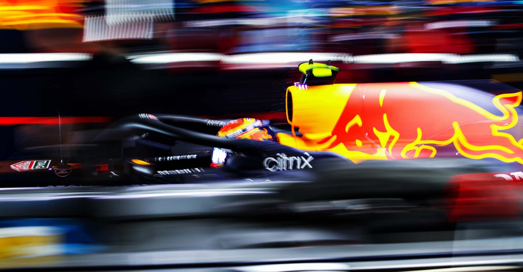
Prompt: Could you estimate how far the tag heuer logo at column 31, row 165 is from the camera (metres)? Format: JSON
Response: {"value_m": 2.914}

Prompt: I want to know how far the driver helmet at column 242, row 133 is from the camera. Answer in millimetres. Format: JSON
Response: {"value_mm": 2768}

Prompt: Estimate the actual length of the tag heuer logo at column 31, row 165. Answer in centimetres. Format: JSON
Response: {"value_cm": 21.6}

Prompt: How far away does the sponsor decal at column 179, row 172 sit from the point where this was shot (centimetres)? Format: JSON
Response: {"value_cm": 260.4}

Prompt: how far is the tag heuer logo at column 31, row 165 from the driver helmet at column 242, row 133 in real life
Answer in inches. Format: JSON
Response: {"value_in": 46.6}

